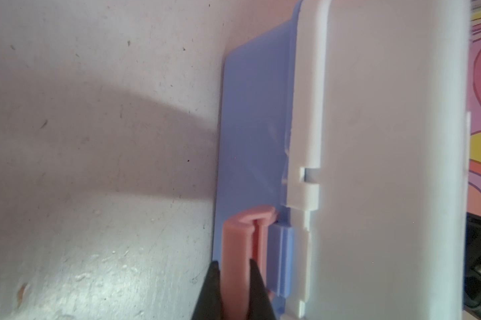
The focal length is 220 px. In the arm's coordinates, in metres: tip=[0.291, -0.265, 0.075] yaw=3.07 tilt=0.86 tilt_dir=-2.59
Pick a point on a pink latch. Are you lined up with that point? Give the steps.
Pink latch: at (238, 239)
Spot straight below the gripper: (156, 234)
Offset right in the picture ≈ -0.011 m, ignoring height (the point only appears right of the landing spot because of the viewpoint)
Offset up in the picture ≈ 0.022 m, ignoring height (the point only appears below the landing spot because of the viewpoint)
Picture right, in the arm's axes = (cos(yaw), sin(yaw)) = (cos(3.07), sin(3.07)) = (-0.997, 0.072)
Picture up, in the arm's axes = (-sin(yaw), cos(yaw)) = (-0.072, -0.997)
Move = offset right × picture right + offset up × picture up = -0.011 × (-0.997, 0.072) + 0.022 × (-0.072, -0.997) = (0.009, -0.023) m
Target = tip + move = (0.291, -0.265) + (0.009, -0.023) = (0.300, -0.288) m
Length of the move = √(0.009² + (-0.023)²) = 0.025 m
Lined up (within 0.02 m)? 0.025 ≥ 0.02, so no
